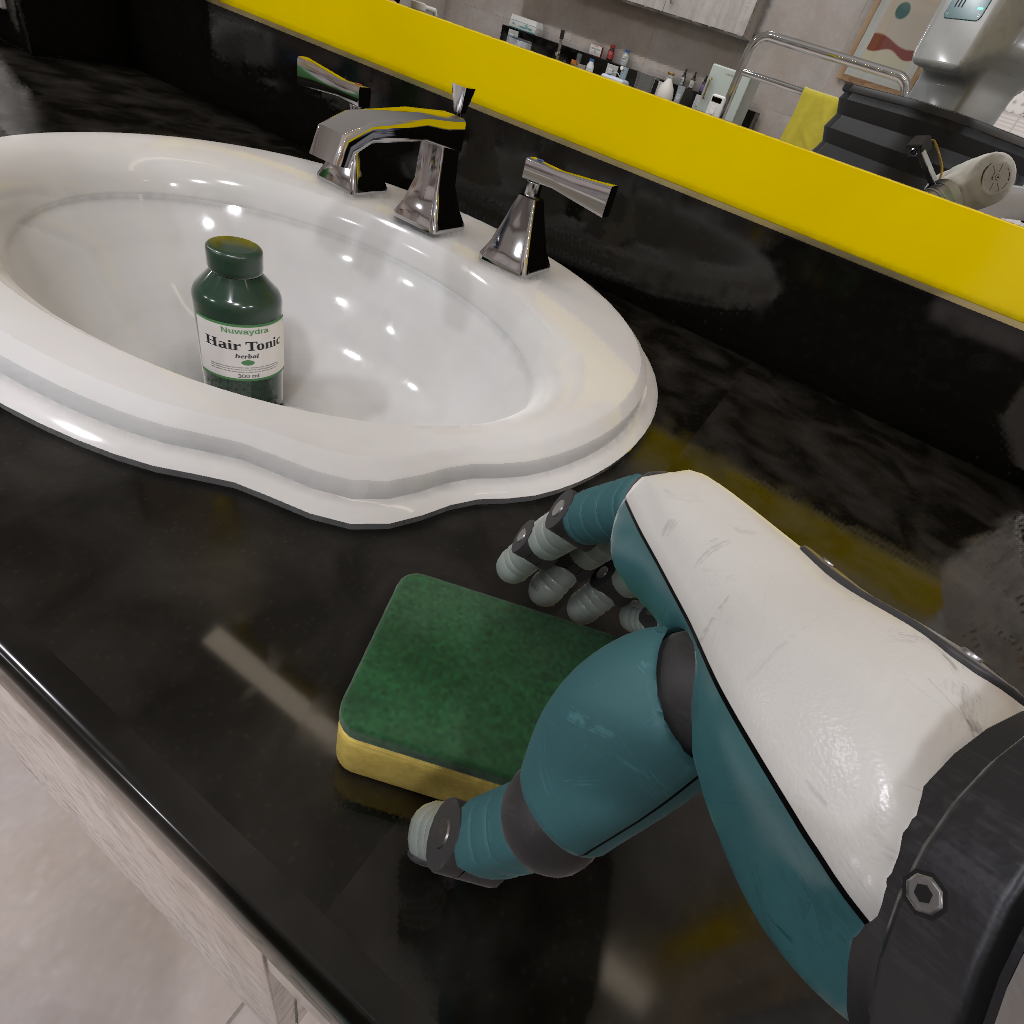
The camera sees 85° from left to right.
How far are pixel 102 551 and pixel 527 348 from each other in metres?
0.33

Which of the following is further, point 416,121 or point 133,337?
point 133,337

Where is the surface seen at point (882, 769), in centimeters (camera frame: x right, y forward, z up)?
(4.2, 6.2, -2.9)

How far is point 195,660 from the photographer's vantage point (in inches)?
7.72

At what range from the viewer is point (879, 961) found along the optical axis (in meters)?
0.05

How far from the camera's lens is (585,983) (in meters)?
0.16

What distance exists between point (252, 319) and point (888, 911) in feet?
1.66

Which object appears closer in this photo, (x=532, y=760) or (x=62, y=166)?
(x=532, y=760)

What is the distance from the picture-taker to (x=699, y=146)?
0.50m

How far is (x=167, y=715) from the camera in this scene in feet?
0.59

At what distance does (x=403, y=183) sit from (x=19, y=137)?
1.194 feet

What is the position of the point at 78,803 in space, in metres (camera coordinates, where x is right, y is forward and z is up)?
(-0.371, 0.473, -0.250)

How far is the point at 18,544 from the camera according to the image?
0.21 meters

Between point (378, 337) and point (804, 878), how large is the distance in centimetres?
57.7

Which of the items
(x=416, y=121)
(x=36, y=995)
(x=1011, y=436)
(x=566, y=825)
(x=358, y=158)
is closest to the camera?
(x=566, y=825)

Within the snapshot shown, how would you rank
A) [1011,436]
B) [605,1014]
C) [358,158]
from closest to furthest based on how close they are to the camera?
[605,1014] → [1011,436] → [358,158]

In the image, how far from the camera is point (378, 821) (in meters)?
0.17

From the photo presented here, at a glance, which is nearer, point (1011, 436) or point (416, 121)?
point (416, 121)

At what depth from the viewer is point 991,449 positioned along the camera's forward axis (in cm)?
49.2

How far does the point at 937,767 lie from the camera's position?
6.1cm

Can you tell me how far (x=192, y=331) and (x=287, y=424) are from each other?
0.37m

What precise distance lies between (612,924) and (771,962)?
0.05 meters

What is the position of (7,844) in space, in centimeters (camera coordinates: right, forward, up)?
(-72.2, 79.0, -47.6)
